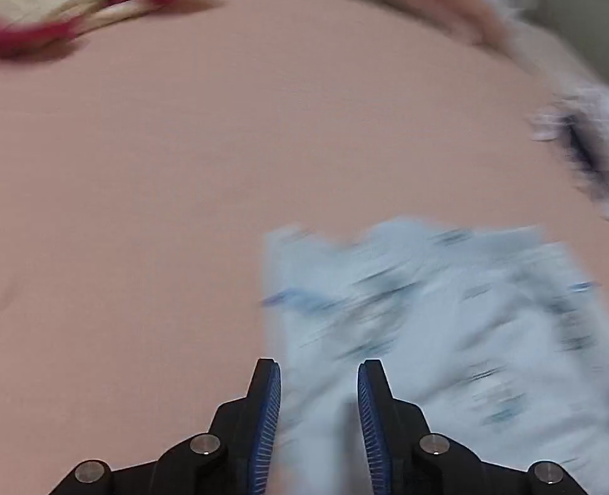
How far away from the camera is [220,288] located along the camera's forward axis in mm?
176

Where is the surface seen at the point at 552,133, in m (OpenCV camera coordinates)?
(0.357, -0.170, 0.460)

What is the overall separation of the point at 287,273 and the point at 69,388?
0.114 meters

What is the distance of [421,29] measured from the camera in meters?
0.585

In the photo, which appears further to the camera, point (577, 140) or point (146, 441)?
point (577, 140)

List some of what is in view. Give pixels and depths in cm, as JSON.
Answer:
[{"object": "light blue printed garment", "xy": [447, 343], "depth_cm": 16.6}, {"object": "bed", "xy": [71, 218], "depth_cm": 17.5}]

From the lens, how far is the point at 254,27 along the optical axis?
1.262 ft

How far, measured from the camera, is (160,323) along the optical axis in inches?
6.20

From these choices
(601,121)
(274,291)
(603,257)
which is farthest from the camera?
(601,121)

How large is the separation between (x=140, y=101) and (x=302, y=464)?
252 millimetres

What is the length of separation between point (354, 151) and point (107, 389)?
0.221 meters

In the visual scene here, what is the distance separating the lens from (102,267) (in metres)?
0.164

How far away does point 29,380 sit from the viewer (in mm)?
122

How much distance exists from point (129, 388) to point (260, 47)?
337mm

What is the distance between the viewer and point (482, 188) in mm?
295

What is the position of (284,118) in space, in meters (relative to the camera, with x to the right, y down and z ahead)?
(-0.015, -0.097, 0.277)

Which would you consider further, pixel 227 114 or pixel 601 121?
pixel 601 121

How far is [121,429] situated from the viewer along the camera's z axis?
125 mm
